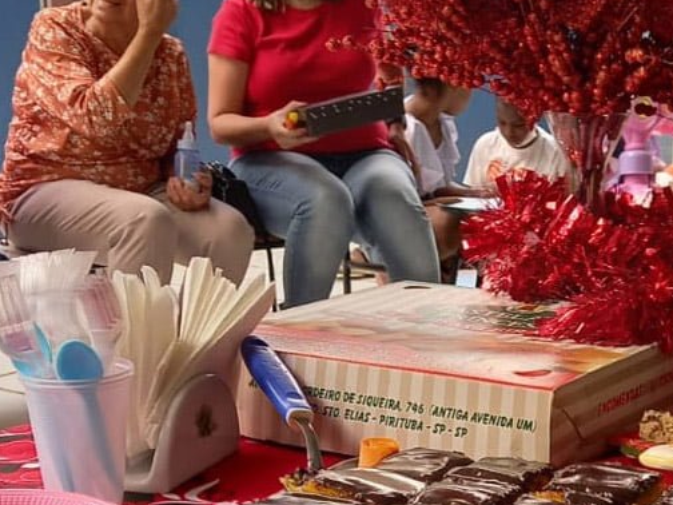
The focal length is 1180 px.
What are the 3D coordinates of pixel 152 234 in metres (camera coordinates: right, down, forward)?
(-0.40, -0.04, 2.57)

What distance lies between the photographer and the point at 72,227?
259 cm

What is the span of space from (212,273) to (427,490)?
1.19 feet

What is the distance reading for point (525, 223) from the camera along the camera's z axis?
1.45 metres

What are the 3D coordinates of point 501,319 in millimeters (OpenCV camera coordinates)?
(185, 76, 1327)

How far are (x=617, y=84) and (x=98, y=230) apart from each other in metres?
1.51

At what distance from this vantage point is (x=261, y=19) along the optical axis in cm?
292

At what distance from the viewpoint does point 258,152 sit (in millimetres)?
2905

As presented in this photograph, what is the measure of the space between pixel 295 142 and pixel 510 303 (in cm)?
134

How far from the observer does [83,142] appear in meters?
2.67

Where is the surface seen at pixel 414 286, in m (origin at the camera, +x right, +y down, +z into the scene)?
(0.10, 0.04, 1.53)

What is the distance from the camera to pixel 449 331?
1263mm

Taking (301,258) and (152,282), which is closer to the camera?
(152,282)

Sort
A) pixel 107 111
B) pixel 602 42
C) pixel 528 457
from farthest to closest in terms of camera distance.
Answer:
pixel 107 111 → pixel 602 42 → pixel 528 457

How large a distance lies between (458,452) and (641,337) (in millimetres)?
272

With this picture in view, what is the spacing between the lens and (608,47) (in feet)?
4.25

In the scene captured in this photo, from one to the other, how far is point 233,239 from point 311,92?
0.45m

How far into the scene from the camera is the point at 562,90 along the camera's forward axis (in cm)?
135

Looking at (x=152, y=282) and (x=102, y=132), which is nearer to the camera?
(x=152, y=282)

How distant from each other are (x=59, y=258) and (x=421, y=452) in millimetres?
334

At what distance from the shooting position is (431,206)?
344cm

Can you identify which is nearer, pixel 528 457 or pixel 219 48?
pixel 528 457

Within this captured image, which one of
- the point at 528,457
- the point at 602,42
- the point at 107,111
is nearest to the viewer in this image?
the point at 528,457
